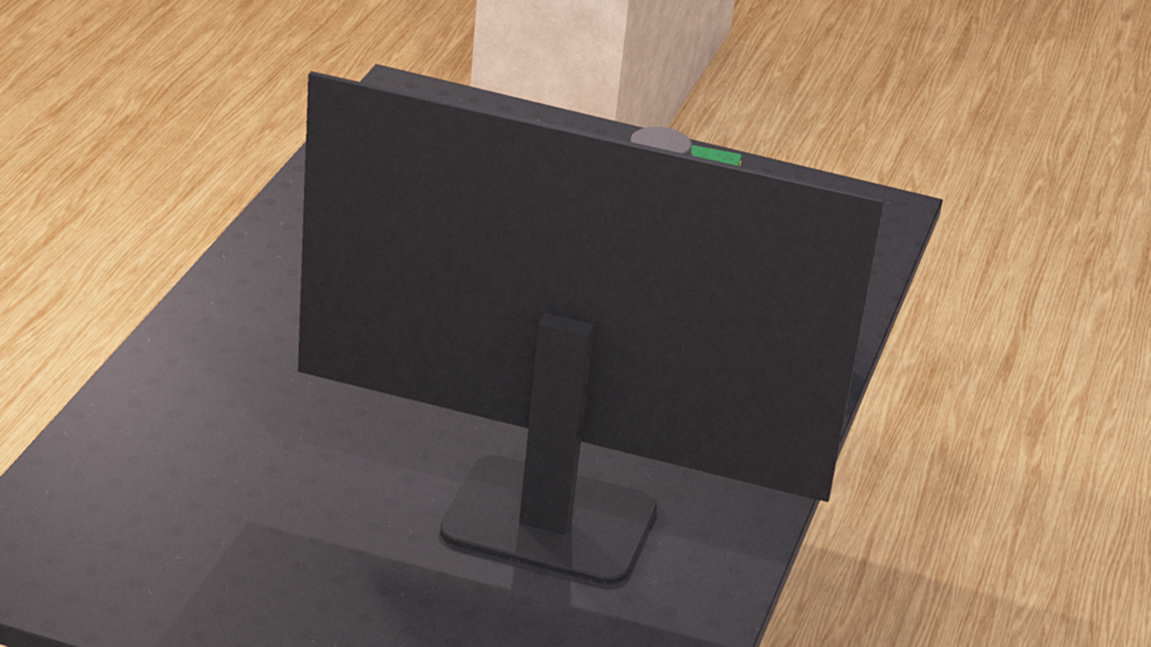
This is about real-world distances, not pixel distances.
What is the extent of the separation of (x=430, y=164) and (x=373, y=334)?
23.6 centimetres

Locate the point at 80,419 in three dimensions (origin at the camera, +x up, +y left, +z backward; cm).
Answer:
(-11.2, 57.9, -290.7)

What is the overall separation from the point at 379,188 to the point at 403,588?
0.436m

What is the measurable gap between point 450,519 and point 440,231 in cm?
34.7

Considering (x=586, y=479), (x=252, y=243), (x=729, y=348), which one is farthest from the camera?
(x=252, y=243)

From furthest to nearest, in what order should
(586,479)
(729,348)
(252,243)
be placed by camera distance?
(252,243), (586,479), (729,348)

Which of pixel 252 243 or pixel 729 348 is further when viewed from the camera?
pixel 252 243

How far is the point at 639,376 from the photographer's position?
8.804 ft

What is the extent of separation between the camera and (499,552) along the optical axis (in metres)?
2.760

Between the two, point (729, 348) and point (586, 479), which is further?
point (586, 479)

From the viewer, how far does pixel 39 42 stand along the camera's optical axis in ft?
16.414

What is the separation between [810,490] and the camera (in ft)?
8.848

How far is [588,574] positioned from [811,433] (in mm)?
298

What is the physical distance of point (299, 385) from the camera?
118.28 inches

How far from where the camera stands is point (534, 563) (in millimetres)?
2754

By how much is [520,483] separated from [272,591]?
337mm

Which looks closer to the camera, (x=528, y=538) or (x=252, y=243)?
(x=528, y=538)

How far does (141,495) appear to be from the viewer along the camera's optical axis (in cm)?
279.9

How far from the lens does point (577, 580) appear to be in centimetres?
274.4

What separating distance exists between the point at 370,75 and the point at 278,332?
0.697 metres

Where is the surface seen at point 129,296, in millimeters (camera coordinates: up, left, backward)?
(47, 765, -4271)

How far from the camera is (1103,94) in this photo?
206.07 inches

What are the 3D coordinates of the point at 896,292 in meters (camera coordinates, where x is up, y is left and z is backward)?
(0.041, -0.426, -3.303)
